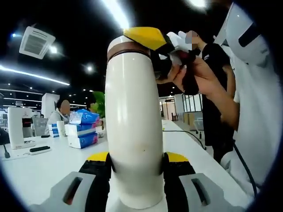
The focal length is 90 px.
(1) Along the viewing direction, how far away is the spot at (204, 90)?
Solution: About 166 mm
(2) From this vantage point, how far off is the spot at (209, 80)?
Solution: About 152 mm
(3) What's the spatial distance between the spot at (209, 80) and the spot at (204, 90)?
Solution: About 27 mm
